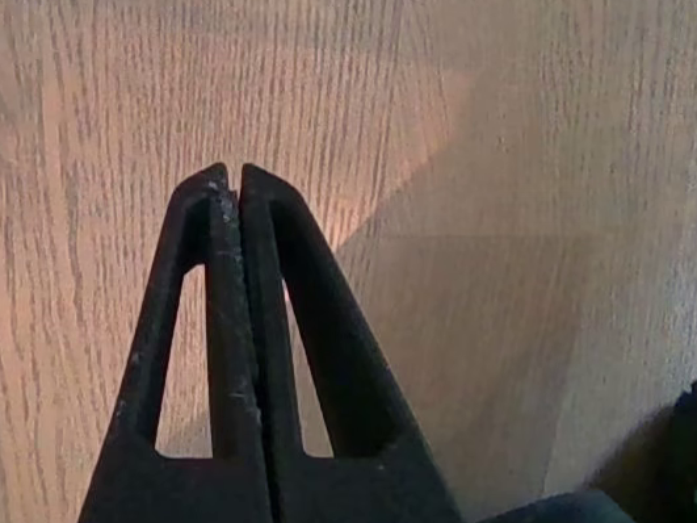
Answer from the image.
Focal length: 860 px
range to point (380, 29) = 468mm
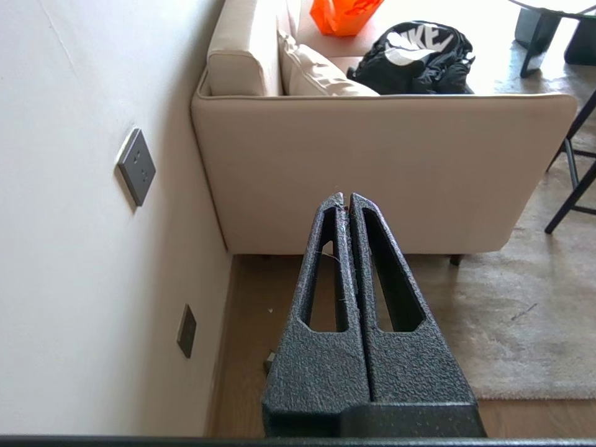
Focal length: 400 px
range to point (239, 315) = 1262mm
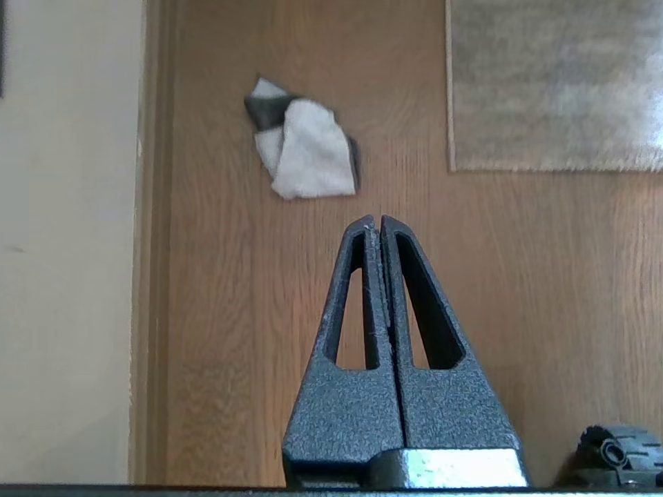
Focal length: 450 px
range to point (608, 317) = 618mm
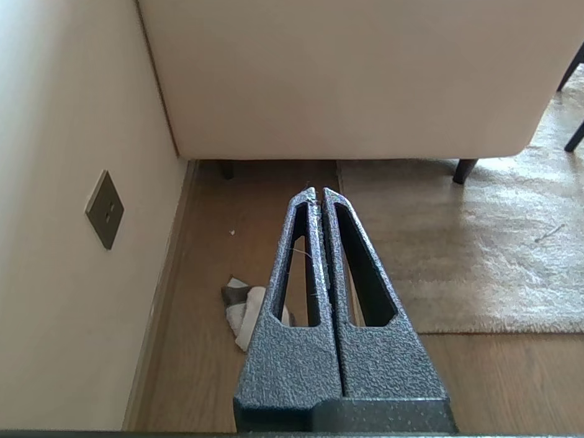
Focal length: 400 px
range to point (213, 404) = 742mm
